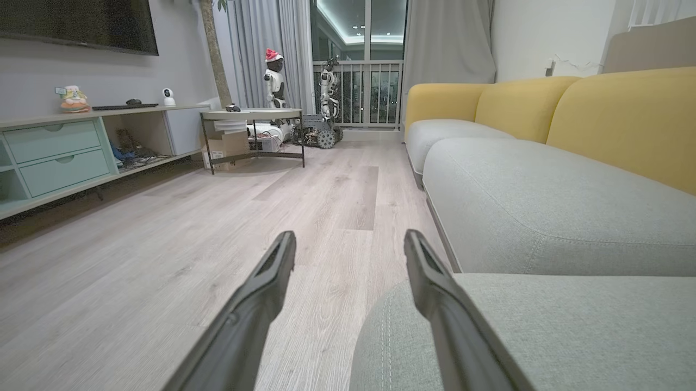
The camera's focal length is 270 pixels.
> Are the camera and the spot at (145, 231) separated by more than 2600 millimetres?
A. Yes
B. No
B
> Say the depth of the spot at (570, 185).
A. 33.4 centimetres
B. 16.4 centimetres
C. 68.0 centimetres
C
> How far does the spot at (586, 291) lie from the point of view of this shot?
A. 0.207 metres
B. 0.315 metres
B
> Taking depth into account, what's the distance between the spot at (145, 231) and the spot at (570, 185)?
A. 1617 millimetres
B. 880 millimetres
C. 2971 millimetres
A
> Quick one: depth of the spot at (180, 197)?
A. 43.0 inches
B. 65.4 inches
B
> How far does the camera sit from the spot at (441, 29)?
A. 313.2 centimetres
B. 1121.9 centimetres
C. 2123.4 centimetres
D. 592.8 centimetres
A
